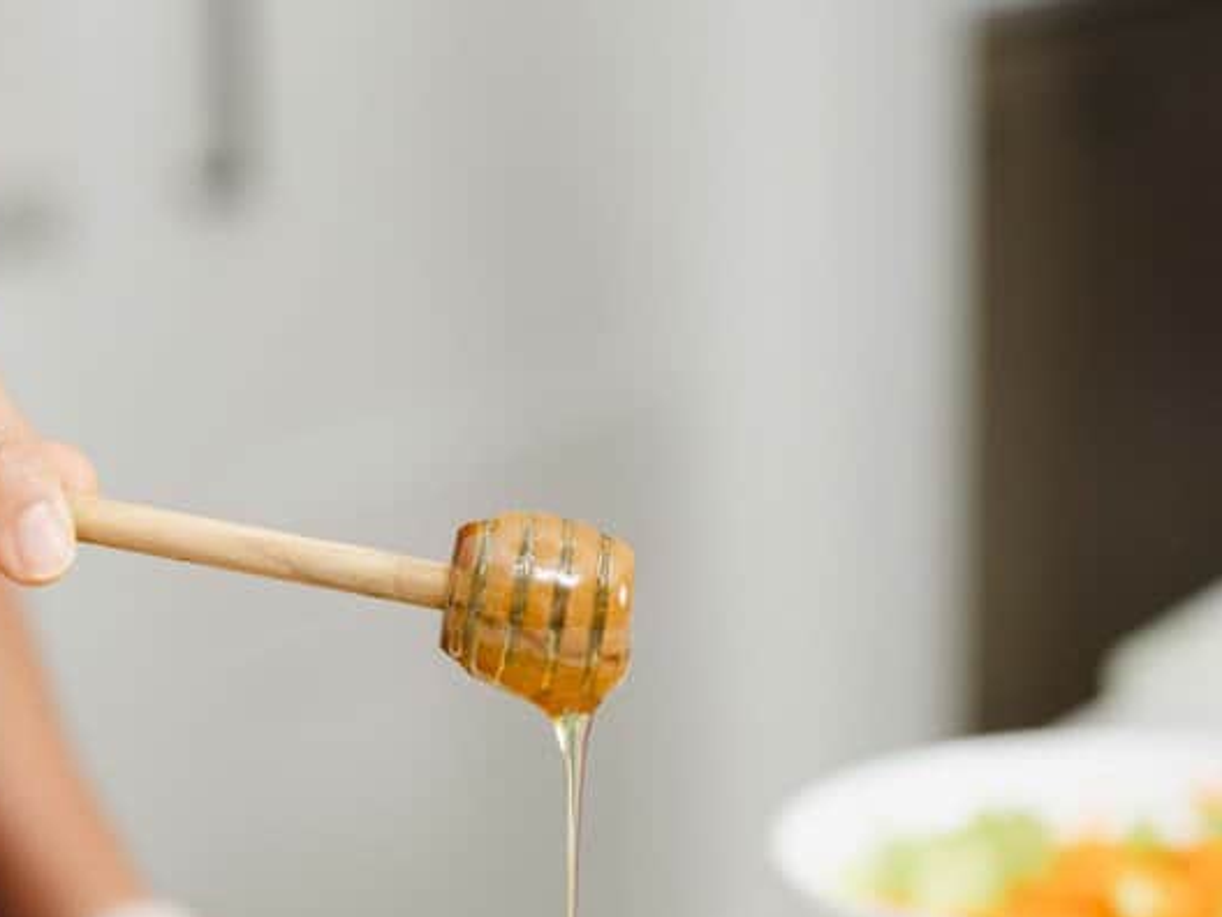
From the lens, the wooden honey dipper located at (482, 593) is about 1.071 meters away.
